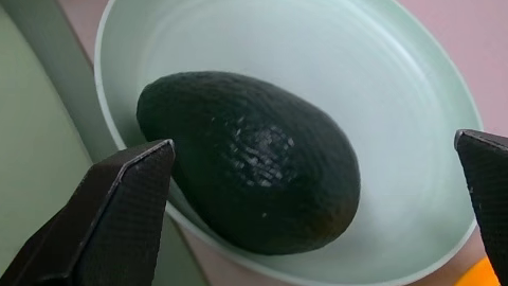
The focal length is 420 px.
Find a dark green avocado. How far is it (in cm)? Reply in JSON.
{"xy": [254, 163], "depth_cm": 12.8}
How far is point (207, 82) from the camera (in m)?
0.145
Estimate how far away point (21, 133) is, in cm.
15.3
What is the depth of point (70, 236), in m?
0.061
